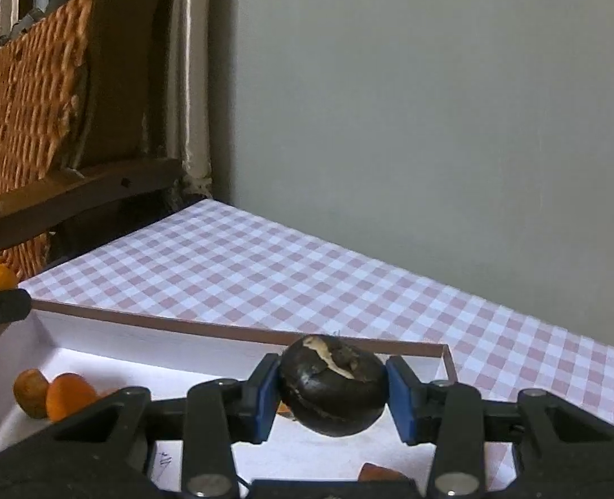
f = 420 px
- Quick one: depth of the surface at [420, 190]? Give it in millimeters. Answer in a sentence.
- In this image, the depth of the surface at [420, 190] is roughly 447 mm.
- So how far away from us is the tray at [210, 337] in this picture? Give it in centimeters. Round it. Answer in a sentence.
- Looking through the camera, the tray at [210, 337] is about 27 cm away.
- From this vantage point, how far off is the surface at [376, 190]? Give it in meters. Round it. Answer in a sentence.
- Measured from the camera, the surface at [376, 190] is 0.48 m away.
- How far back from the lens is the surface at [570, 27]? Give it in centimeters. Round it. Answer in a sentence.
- From where the picture was taken, the surface at [570, 27] is about 29 cm away.
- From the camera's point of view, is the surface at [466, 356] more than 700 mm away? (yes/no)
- No.
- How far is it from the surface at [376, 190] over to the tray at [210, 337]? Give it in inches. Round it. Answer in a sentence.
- Going straight from the surface at [376, 190] to the tray at [210, 337] covers 11 in.
